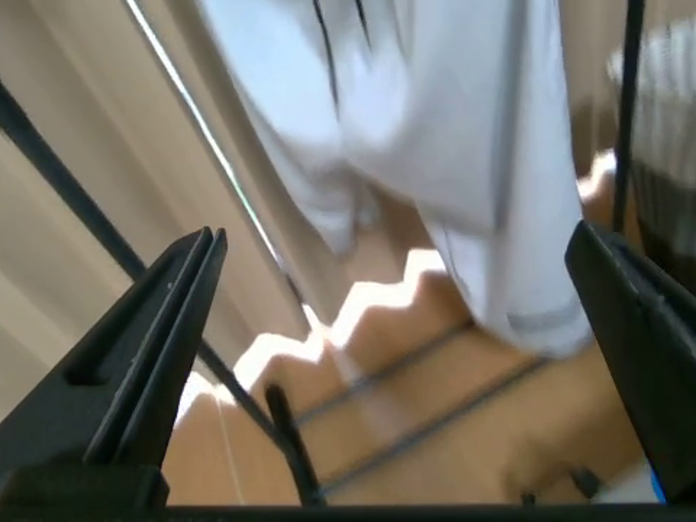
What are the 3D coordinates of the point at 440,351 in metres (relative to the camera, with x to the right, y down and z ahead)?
(0.194, 0.190, 0.991)

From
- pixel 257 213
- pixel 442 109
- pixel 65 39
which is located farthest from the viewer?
pixel 257 213

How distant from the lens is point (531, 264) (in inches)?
20.55

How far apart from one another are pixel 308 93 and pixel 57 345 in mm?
647

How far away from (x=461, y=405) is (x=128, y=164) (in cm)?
71.3

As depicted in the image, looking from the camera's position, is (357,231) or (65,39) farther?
(357,231)

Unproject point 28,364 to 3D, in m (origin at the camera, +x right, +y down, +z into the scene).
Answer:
(-0.556, 0.181, 0.829)

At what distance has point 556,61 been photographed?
1.197 feet

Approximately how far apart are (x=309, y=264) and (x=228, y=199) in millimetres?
234

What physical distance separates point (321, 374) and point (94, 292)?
481mm

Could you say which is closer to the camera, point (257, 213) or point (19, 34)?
point (19, 34)

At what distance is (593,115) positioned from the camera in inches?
37.91

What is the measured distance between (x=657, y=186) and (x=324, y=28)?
659 mm

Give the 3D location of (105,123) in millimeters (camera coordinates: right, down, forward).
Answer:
(-338, -192, 664)

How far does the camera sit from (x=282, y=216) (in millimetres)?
868

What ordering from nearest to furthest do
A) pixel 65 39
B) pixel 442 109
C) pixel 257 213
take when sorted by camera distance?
1. pixel 442 109
2. pixel 65 39
3. pixel 257 213

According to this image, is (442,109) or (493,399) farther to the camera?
(493,399)

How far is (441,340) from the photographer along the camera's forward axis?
100.9cm

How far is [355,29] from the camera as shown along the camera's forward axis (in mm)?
463

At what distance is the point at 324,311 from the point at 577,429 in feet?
1.808

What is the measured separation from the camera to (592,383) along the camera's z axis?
0.861 metres

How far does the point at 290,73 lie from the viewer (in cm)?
49.0

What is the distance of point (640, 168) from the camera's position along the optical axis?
0.830 meters
